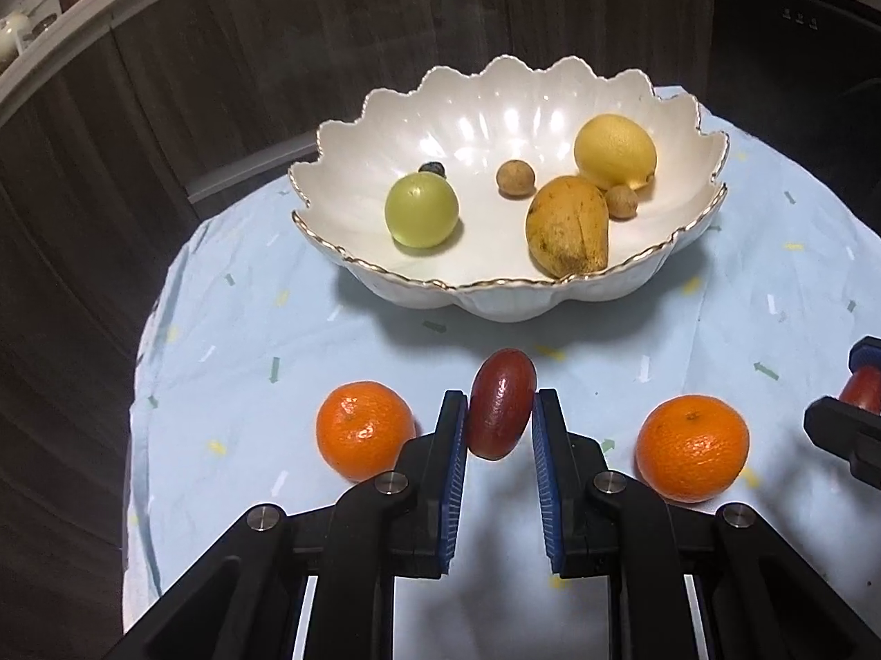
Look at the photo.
**To pan the camera from the lemon toward the green round fruit located at <420, 209>, which way should it not turn, right or left?**
Right

**If this picture were rotated 180 degrees, would the green round fruit located at <420, 209> end up to the right or left of the brownish mango?**
Right

**In a nearest-first ordering of the lemon and the dark red oval fruit located at <502, 403> by distance from the camera, would placing the dark red oval fruit located at <502, 403> first be wrong or correct?**
Correct

**Suppose the robot wants the lemon dead centre in its view. Should it rotate the camera left or right?**
Right

**A laser rangefinder at the camera fires one pulse that strikes both the lemon and the dark red oval fruit located at <502, 403>. Does the reflection off the lemon come back later?**
Yes

**Which half of the picture would contain the part of the pale blue patterned cloth located at <815, 275>, left or right, after a flip that keeps the top and bottom edges where they are?**
Left

